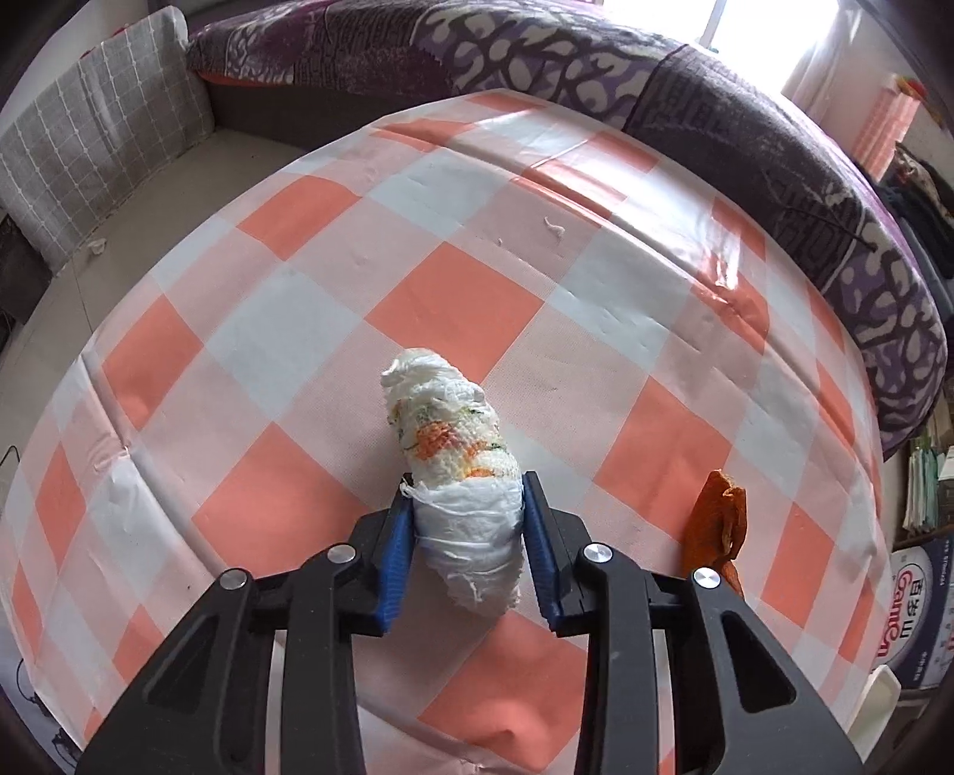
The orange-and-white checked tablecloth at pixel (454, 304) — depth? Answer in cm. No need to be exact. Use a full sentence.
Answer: The camera is separated from the orange-and-white checked tablecloth at pixel (454, 304) by 15 centimetres.
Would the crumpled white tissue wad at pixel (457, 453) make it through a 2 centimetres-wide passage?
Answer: no
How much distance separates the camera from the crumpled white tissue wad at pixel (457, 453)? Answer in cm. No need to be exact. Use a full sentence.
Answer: The estimated depth of the crumpled white tissue wad at pixel (457, 453) from the camera is 10 centimetres.
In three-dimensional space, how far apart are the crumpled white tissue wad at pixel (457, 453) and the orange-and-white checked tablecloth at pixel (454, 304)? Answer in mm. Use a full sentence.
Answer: The direct distance between the crumpled white tissue wad at pixel (457, 453) and the orange-and-white checked tablecloth at pixel (454, 304) works out to 75 millimetres.
